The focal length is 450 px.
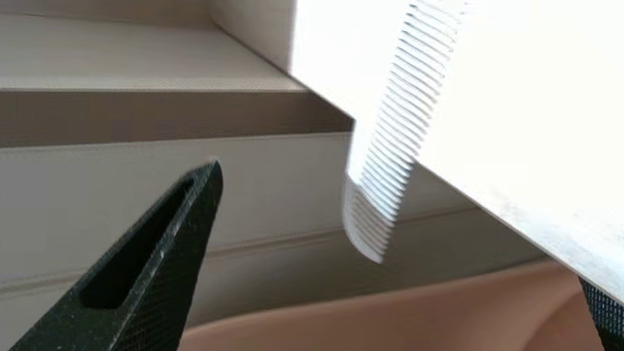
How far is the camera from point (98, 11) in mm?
258

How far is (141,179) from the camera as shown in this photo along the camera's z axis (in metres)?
0.346

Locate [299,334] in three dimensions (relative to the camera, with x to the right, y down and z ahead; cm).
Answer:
(-0.9, 13.5, 38.0)

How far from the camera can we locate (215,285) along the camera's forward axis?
435mm

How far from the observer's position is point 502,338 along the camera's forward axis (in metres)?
0.461

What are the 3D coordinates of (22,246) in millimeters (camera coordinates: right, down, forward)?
(-204, 51, 335)

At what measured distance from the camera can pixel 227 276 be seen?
436 mm

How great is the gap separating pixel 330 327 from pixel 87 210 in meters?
0.212

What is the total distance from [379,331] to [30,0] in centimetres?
34.1

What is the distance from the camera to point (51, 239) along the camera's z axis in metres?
0.340

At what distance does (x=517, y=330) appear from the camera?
456 millimetres

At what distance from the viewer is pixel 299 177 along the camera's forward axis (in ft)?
1.367

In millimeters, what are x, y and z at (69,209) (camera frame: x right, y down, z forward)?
(-171, 24, 335)

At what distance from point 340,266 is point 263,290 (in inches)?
3.61

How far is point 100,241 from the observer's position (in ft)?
1.164

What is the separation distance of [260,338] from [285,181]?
13.8 centimetres

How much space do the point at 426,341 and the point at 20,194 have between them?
0.355 m
